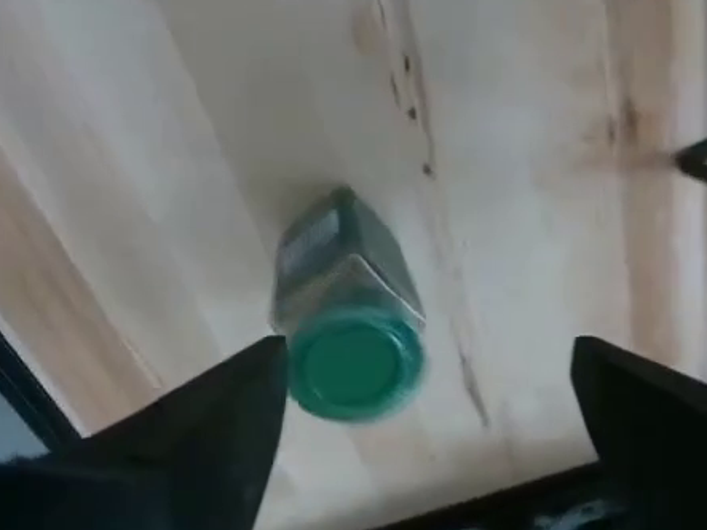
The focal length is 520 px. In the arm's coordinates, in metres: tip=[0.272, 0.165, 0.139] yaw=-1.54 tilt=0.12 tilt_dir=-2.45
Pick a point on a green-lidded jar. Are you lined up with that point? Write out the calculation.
Green-lidded jar: pixel (342, 318)
Where the gripper would land: (384, 171)
Error right in the image ~ -0.019 m
Error up in the image ~ -0.014 m
Image right, in the arm's axes = (cos(yaw), sin(yaw)) = (cos(-1.54), sin(-1.54)) = (0.031, -1.000)
Image up, in the arm's axes = (-sin(yaw), cos(yaw)) = (1.000, 0.031)
Move = error right * image right + error up * image up = -0.019 * (0.031, -1.000) + (-0.014) * (1.000, 0.031) = (-0.015, 0.019) m
Target = tip + move = (0.272, 0.165) + (-0.015, 0.019) = (0.257, 0.184) m
Distance to move = sqrt((-0.015)**2 + 0.019**2) = 0.024 m
Lined up (within 0.02 m)? 0.024 >= 0.02, so no
